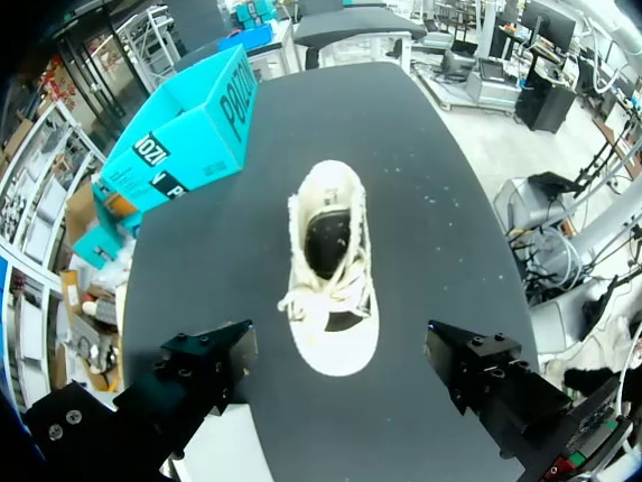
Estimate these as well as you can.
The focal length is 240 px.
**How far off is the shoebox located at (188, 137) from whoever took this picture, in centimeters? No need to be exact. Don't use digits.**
thirty-one centimetres

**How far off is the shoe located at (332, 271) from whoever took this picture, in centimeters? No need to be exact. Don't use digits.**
twenty-two centimetres

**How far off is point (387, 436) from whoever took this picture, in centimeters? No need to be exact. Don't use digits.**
nineteen centimetres

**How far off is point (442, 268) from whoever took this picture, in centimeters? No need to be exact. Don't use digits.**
twenty-seven centimetres

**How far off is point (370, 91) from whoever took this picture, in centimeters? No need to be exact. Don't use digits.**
forty-seven centimetres

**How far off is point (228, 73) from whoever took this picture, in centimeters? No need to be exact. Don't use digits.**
thirty-six centimetres

